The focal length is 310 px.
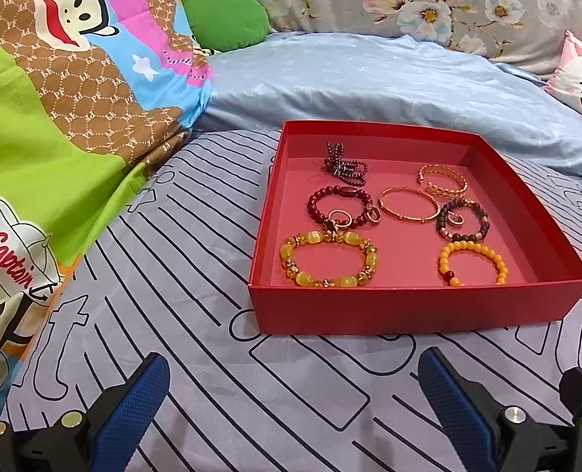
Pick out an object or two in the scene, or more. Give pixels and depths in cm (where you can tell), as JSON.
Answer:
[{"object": "green cushion", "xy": [225, 17], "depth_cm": 85.9}, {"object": "pale blue pillow", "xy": [418, 80], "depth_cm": 56.8}, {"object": "orange beaded bracelet", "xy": [473, 262]}, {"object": "thin gold bangle", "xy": [408, 203]}, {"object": "wide gold cuff", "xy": [443, 180], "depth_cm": 32.3}, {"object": "yellow beaded bracelet", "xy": [329, 259]}]

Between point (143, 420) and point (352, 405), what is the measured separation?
12.1 cm

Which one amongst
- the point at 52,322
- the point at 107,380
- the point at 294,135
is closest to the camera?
the point at 107,380

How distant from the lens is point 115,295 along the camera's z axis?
218 millimetres

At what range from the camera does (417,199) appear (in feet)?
0.974

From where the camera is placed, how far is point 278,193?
27.5cm

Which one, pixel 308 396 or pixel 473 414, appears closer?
pixel 473 414

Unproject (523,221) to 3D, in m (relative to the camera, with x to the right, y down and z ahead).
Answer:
(0.221, -0.019, 0.237)

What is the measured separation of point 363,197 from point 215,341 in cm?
18.9

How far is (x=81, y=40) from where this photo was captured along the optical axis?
32.6 centimetres

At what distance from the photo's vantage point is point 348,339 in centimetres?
18.6

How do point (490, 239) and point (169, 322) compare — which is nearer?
point (169, 322)

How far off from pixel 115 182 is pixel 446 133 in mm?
404

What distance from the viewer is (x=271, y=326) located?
18.3cm

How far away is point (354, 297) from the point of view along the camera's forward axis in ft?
0.518

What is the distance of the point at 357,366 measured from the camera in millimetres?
173

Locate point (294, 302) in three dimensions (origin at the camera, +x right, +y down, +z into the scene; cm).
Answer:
(0.2, 3.6, 16.4)

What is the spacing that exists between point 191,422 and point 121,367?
2.54 inches
